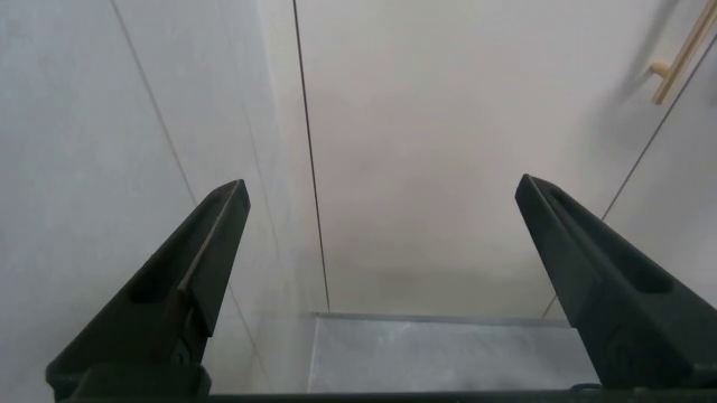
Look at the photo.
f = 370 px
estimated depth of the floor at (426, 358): 73.4 cm
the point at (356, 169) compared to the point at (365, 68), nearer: the point at (365, 68)
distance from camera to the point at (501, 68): 41.4 cm
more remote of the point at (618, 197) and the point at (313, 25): the point at (618, 197)
